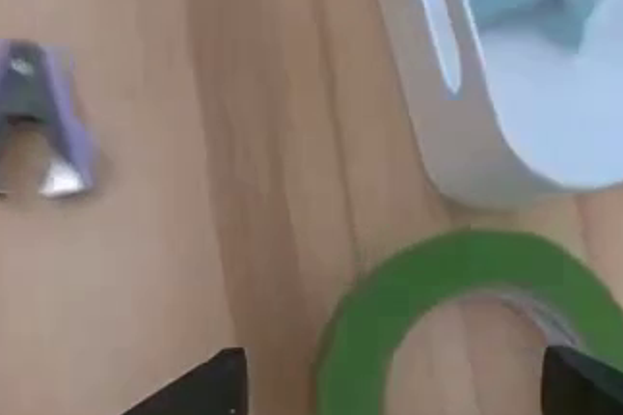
With left and right reversed by mistake, which of the lilac staple remover located at (22,118) or the green tape roll located at (481,396) would be picked as 'the one on the right'?
[A] the lilac staple remover
[B] the green tape roll
A
From the camera's view, does putting your hand on the right side of the green tape roll located at (481,396) and pushing move the green tape roll located at (481,396) toward the lilac staple remover located at (22,118)?
[A] no
[B] yes
B
Taking the top-left corner as the origin, which would have the maximum y pixel coordinate, the lilac staple remover located at (22,118) or the green tape roll located at (481,396)?
[A] the green tape roll
[B] the lilac staple remover
A
